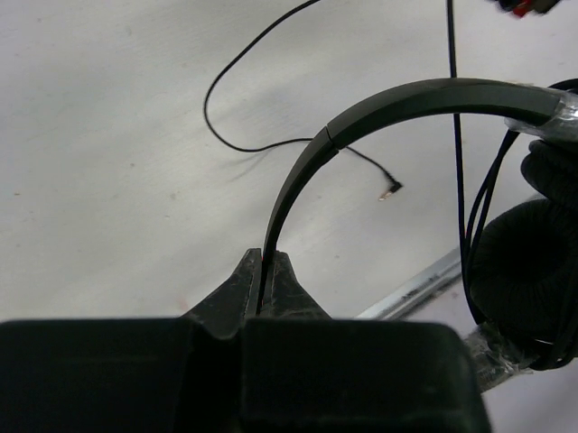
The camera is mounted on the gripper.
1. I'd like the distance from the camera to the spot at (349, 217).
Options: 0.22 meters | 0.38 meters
0.38 meters
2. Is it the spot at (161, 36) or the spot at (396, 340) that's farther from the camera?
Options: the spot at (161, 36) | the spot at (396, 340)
the spot at (161, 36)
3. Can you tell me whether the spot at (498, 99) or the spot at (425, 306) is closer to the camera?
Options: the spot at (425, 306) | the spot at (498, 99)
the spot at (498, 99)
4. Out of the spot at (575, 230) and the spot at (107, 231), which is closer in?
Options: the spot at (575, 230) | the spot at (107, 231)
the spot at (575, 230)
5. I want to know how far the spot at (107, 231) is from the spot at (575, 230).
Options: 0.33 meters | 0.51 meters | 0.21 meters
0.33 meters
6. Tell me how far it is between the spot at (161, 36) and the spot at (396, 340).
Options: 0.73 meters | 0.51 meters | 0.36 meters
0.36 meters
